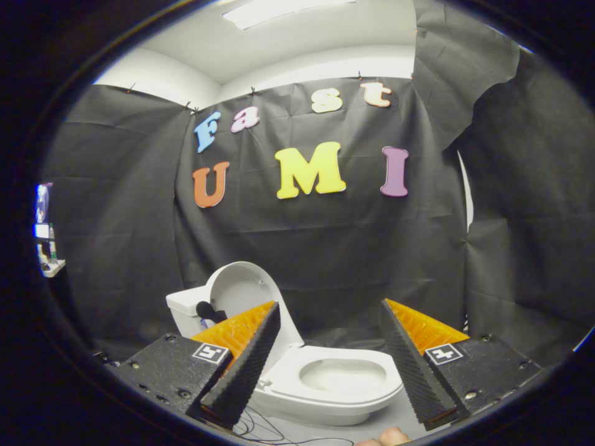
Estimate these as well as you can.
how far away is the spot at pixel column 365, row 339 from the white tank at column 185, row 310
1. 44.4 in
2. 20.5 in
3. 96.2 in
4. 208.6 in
1
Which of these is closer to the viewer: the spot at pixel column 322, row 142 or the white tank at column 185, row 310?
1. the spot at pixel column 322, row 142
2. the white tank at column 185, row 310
2
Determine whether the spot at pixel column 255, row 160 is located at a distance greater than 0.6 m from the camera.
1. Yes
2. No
1
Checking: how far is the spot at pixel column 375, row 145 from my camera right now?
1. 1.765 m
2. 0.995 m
2
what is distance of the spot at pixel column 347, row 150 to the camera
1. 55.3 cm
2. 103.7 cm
2
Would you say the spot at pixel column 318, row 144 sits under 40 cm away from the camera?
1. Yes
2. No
2
